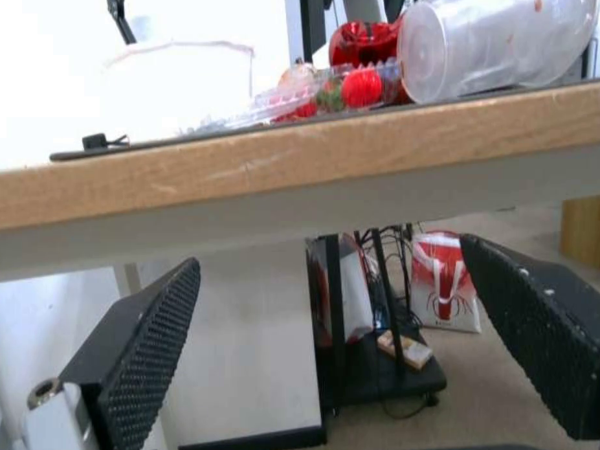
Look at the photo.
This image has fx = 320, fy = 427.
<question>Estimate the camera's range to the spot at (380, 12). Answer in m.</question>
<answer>1.192 metres</answer>
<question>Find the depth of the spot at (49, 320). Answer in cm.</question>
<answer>87.4 centimetres</answer>
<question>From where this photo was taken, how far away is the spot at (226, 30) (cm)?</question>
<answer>71.6 centimetres</answer>
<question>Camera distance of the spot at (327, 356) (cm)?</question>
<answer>119.0 centimetres</answer>
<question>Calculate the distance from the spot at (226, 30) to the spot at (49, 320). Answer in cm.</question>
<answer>76.6 centimetres</answer>
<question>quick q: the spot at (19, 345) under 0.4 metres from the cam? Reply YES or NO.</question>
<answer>NO</answer>
